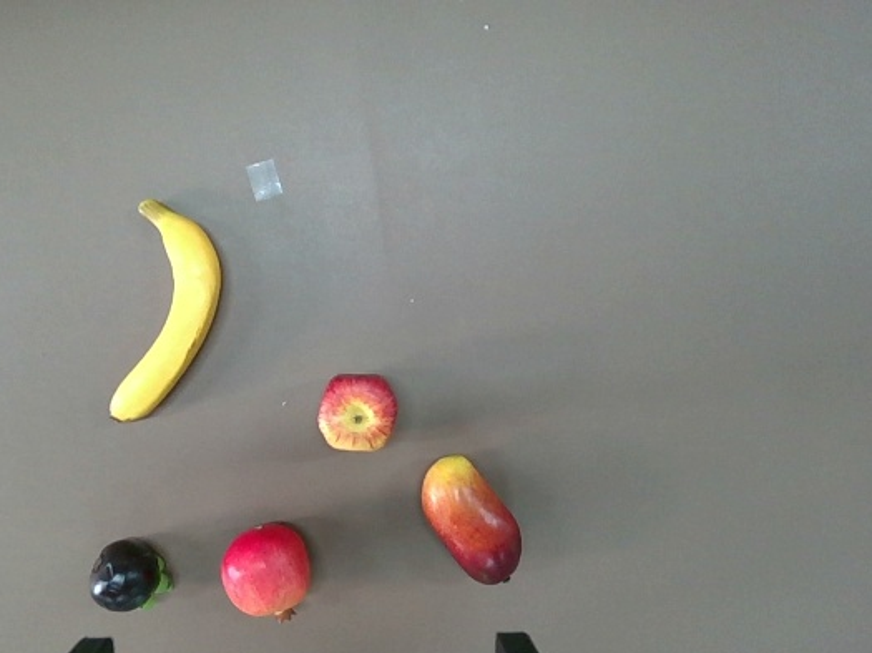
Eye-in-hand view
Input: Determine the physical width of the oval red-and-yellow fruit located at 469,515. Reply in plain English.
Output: Around 60 mm, I'd say.
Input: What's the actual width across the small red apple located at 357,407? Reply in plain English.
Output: 61 mm or so.
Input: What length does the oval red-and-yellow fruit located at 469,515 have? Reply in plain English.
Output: Estimated 114 mm.
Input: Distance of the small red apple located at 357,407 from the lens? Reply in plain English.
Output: 516 mm, roughly.
